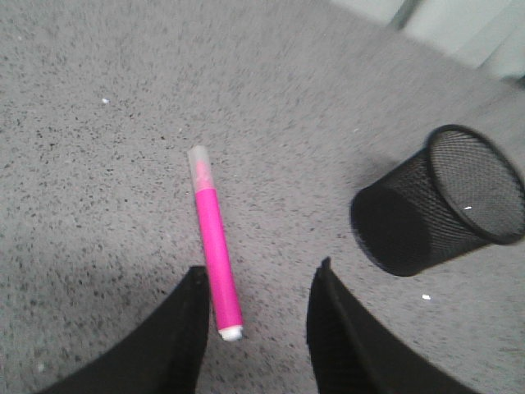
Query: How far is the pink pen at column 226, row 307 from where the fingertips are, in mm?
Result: roughly 143 mm
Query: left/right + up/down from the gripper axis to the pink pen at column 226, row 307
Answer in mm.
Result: left by 20 mm and down by 89 mm
